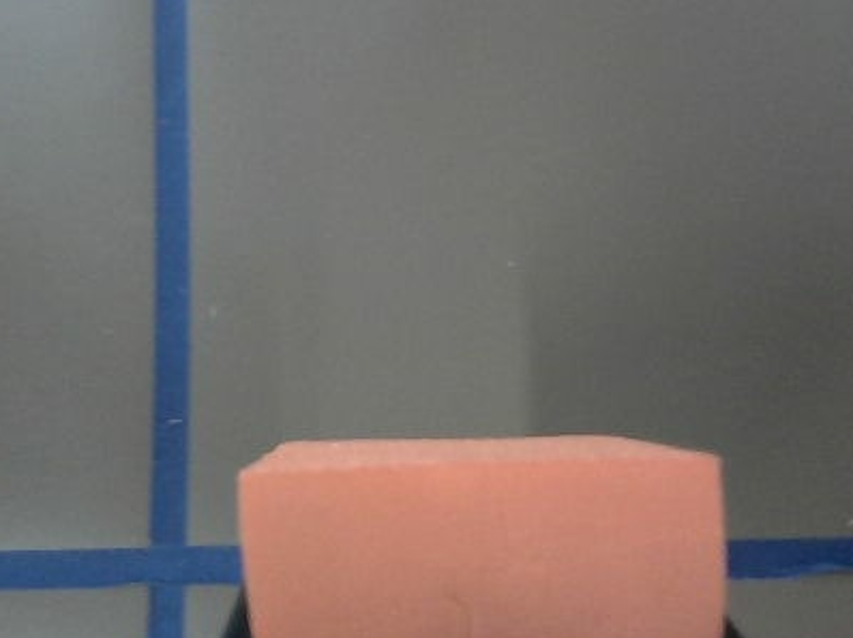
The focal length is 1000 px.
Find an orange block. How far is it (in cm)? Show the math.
Location: (470, 602)
Edge pixels: (249, 602), (723, 602)
Size in the image = 723 - 249 = 474 px
True size ~ 5.7 cm
Distance from the camera = focal length * true size / size in the image = 1000 * 5.7 / 474 = 12.0 cm
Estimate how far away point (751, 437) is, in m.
0.252
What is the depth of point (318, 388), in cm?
26.2
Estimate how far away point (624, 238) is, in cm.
26.4
